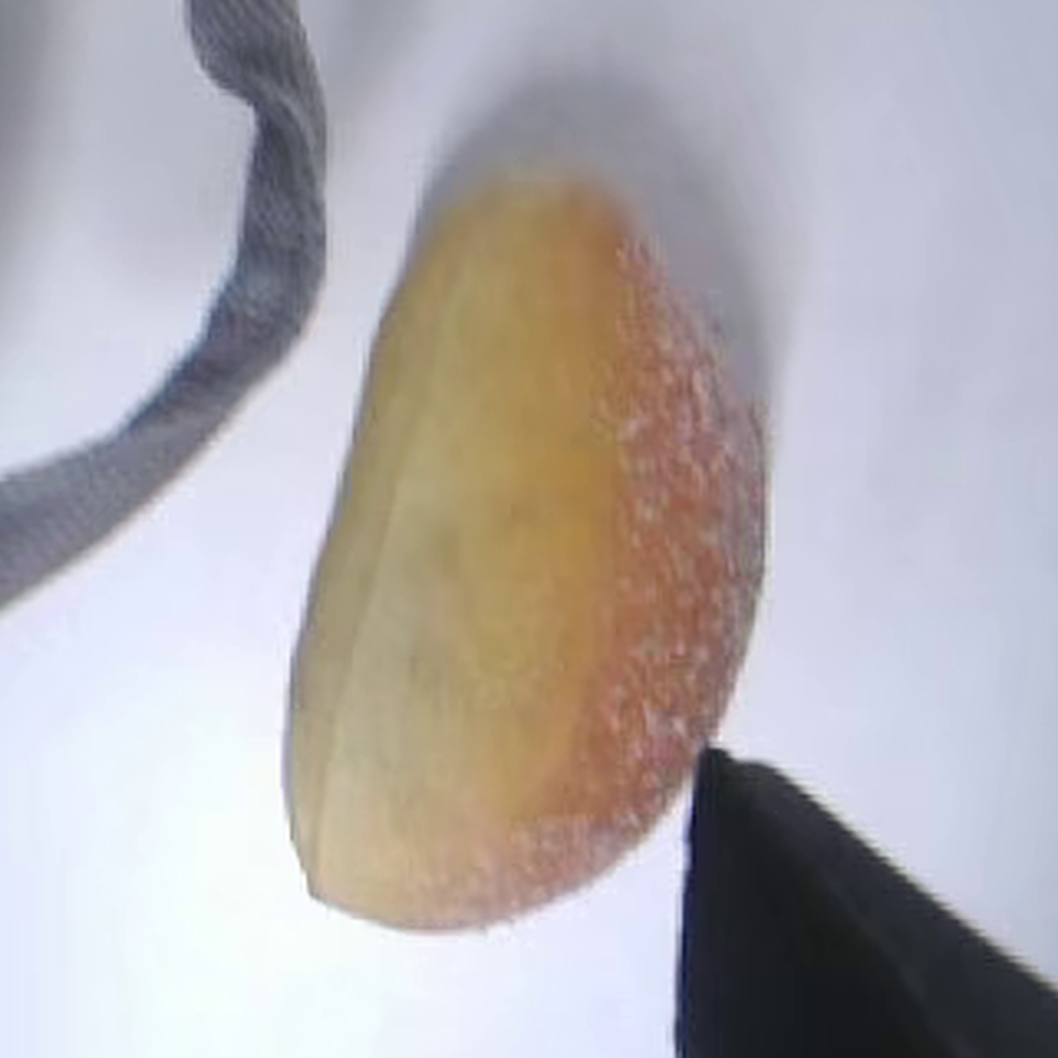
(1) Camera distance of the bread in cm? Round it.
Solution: 21
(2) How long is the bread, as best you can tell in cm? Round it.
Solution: 11
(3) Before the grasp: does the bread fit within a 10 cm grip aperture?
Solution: Yep.
